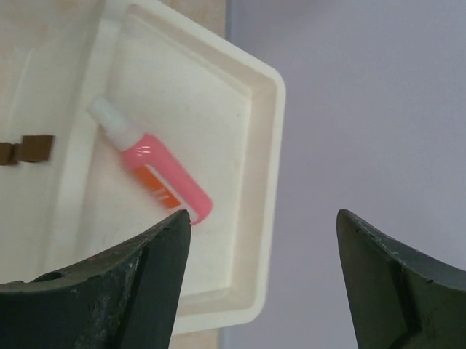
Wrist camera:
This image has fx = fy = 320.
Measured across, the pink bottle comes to 0.031 m.
